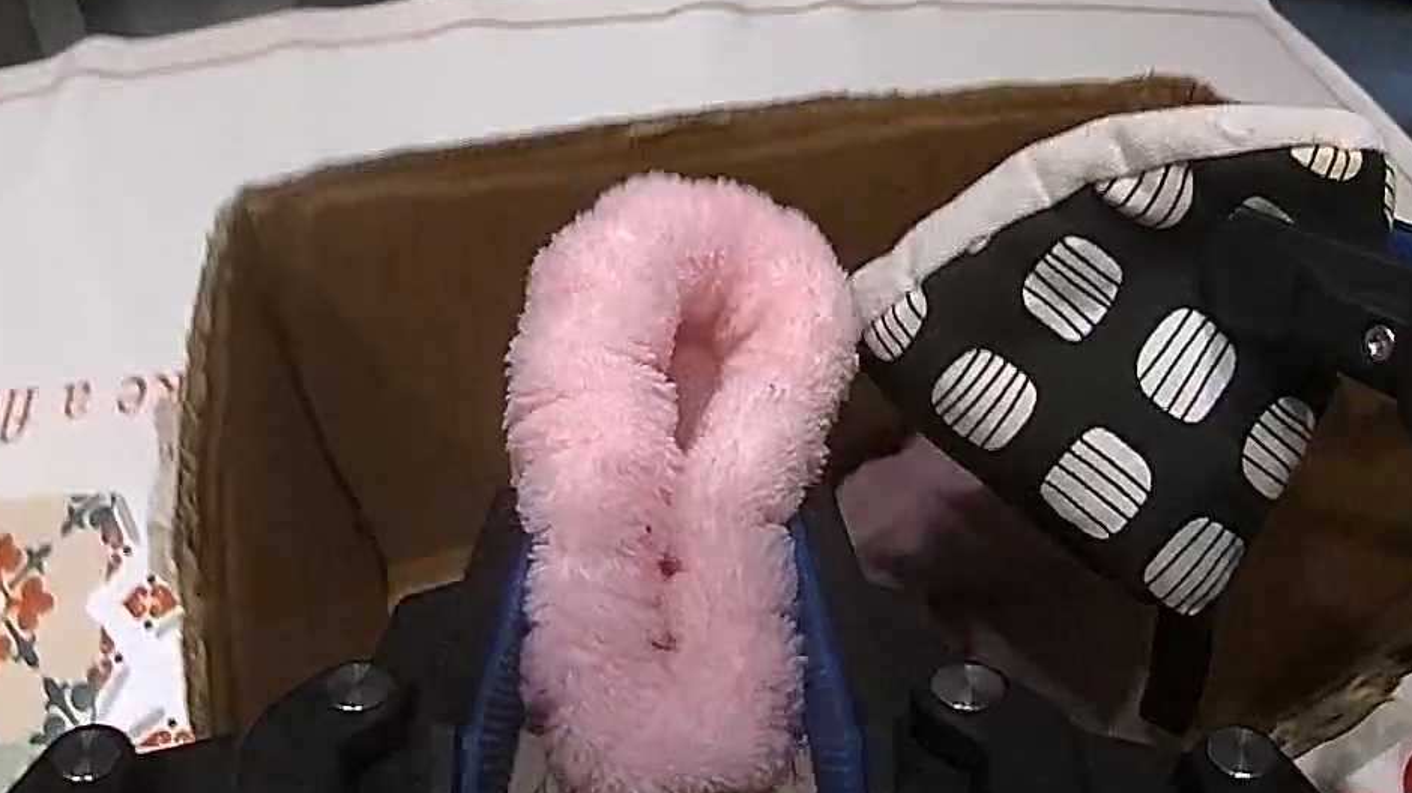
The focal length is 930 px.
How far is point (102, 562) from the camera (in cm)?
25.0
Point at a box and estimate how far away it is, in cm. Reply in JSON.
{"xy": [338, 449], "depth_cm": 20.9}
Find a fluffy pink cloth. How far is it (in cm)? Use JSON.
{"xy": [688, 334], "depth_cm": 12.3}
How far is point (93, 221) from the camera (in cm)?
35.2
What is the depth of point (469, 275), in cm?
18.2
